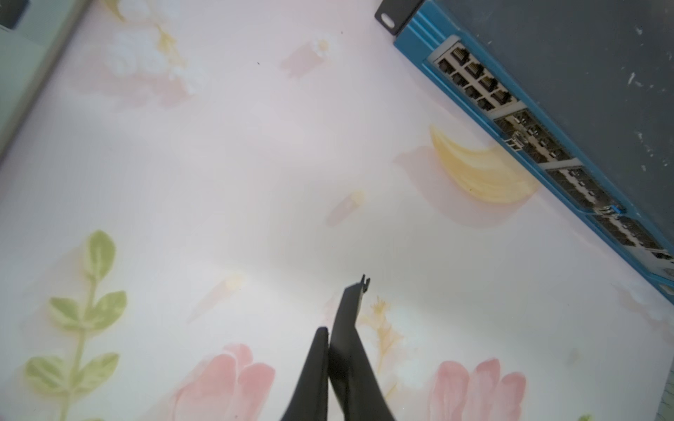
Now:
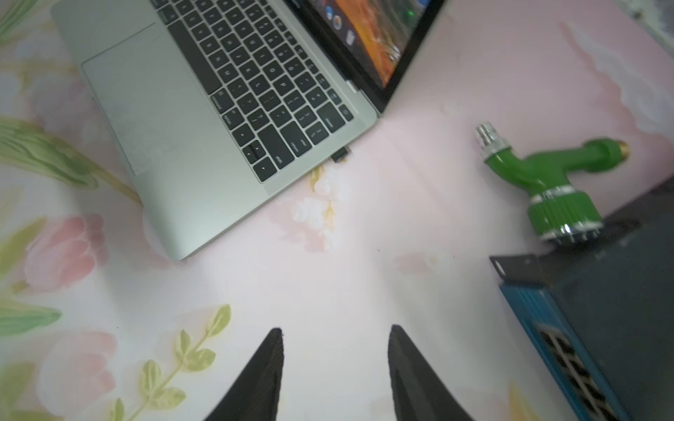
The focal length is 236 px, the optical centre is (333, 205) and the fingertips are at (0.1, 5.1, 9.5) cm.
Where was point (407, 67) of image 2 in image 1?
out of view
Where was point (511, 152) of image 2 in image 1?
out of view
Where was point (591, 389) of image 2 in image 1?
[487, 83]
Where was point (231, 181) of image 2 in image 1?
out of view
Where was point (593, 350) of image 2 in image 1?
[479, 35]
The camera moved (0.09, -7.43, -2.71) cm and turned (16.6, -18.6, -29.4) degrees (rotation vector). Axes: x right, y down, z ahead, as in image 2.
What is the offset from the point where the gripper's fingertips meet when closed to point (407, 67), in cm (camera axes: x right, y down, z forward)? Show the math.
Same point in image 1: out of view, so can't triangulate
Estimated depth ≈ 17.3 cm
Right of the camera ≈ 5.4 cm
Down from the camera ≈ -9.4 cm
From the fingertips = (right, down, depth) - fingertips = (5.4, -9.4, 17.3) - (0.1, 5.1, 9.5) = (5.3, -14.5, 7.8) cm
Is that point where the fingertips would close? no
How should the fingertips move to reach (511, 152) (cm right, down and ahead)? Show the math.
Same point in image 1: out of view, so can't triangulate
Estimated depth ≈ 19.3 cm
Right of the camera ≈ 14.6 cm
Down from the camera ≈ -4.1 cm
From the fingertips = (right, down, depth) - fingertips = (14.6, -4.1, 19.3) - (0.1, 5.1, 9.5) = (14.5, -9.2, 9.8) cm
Is that point where the fingertips would close? no
